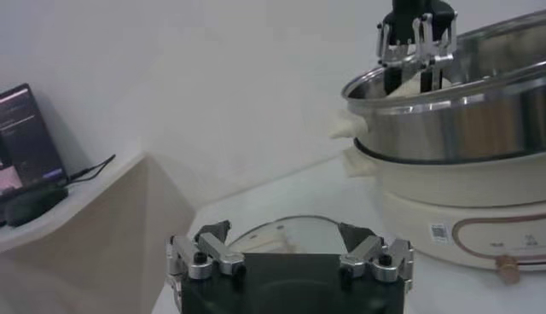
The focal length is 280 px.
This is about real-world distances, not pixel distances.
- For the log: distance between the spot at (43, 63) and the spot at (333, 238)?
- Approx. 0.765 m.
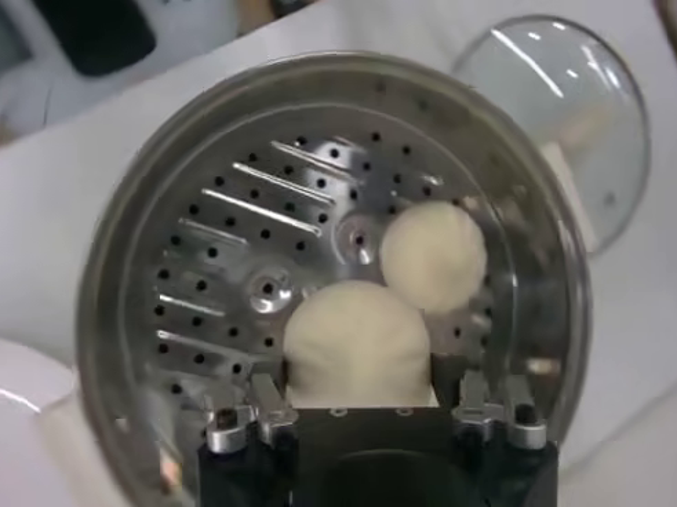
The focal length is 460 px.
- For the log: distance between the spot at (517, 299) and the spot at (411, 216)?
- Approx. 0.112 m.
